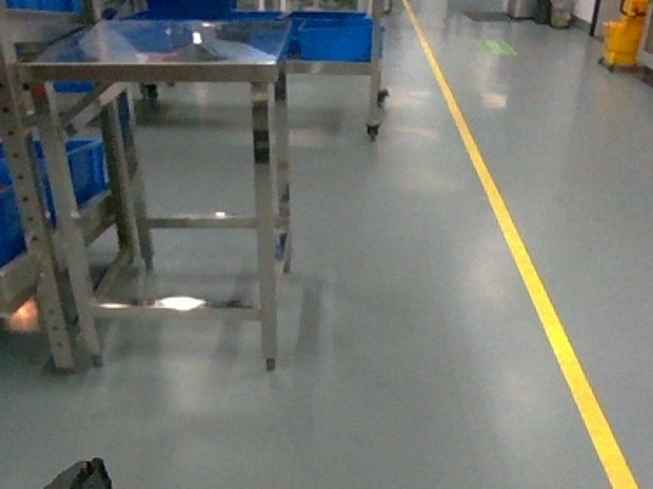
1. Quick one: depth of the surface at x=538, y=352? A rough figure will do.
194 centimeters
2. From where the camera is, is the surface at x=40, y=84 the more distant one compared to the surface at x=206, y=366?
no
3. Estimate how far from the lens the surface at x=86, y=355 is. A rough figure will do.
190 centimeters
4. Measure the straight-line distance from the surface at x=538, y=352 to the surface at x=258, y=169. A rough figure will do.
94 centimeters
5. How far back from the lens is the surface at x=258, y=169? A rough figure will do.
161 centimeters
6. Please estimate how far the surface at x=40, y=84 lies from the surface at x=260, y=317. A rough figure will do.
73 centimeters
